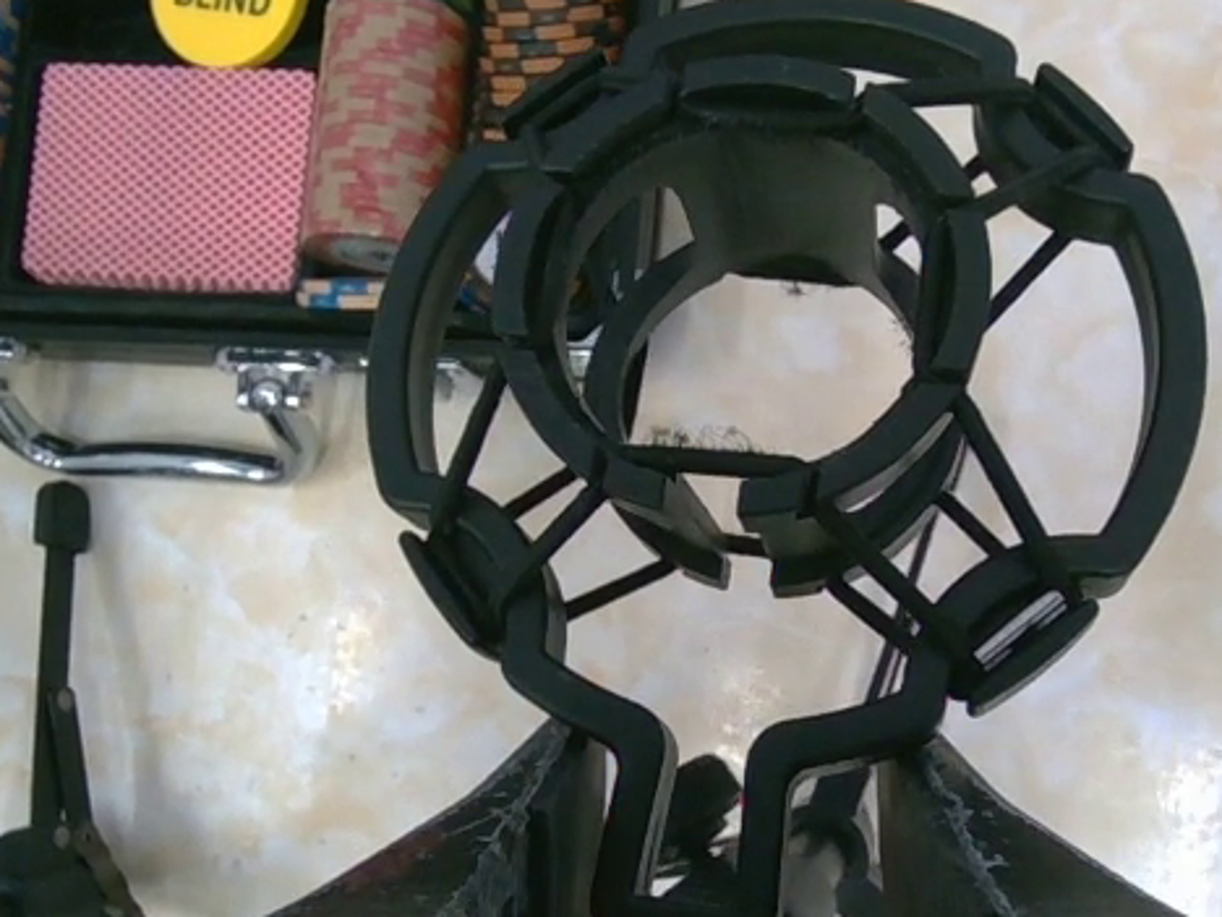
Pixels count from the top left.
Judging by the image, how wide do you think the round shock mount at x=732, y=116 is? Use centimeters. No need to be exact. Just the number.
9
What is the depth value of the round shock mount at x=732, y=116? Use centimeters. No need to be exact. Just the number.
13
